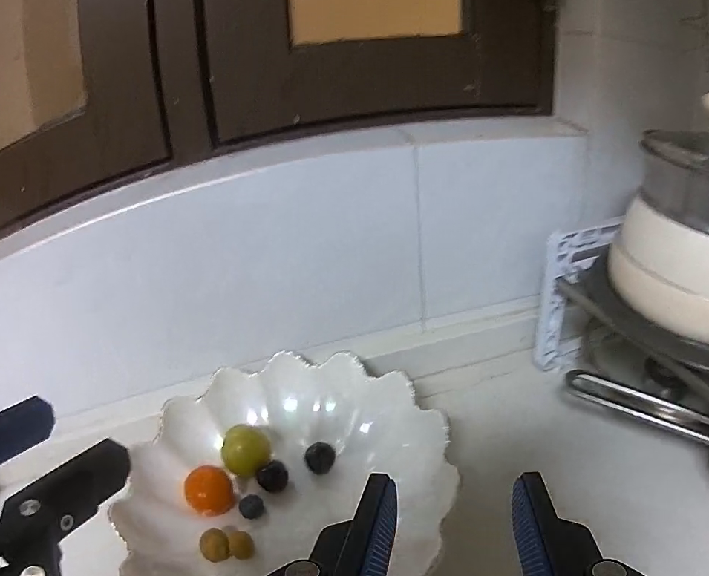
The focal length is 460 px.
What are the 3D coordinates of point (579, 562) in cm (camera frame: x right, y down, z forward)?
(3.8, 4.8, 6.3)

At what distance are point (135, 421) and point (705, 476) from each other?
0.580m

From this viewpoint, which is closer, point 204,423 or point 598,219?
point 204,423

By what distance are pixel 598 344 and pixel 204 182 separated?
410 millimetres

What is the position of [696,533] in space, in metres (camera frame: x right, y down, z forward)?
(0.278, 0.198, 0.259)

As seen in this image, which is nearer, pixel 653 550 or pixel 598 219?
pixel 653 550

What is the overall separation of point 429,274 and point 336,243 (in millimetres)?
101

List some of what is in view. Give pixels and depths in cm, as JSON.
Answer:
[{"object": "white counter", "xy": [655, 522], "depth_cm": 28.2}, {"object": "green fruit", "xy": [244, 448], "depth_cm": 37.9}]

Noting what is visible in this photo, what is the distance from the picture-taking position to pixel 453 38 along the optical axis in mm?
411

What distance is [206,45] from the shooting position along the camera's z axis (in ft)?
1.221

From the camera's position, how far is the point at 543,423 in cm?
40.5

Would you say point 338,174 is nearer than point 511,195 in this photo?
Yes

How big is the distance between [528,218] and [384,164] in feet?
0.541

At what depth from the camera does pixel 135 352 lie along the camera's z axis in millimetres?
421

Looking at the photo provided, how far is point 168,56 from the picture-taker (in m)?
0.366

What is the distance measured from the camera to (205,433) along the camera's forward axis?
413 millimetres

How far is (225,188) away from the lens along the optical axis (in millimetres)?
373

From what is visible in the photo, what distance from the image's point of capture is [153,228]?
1.224ft
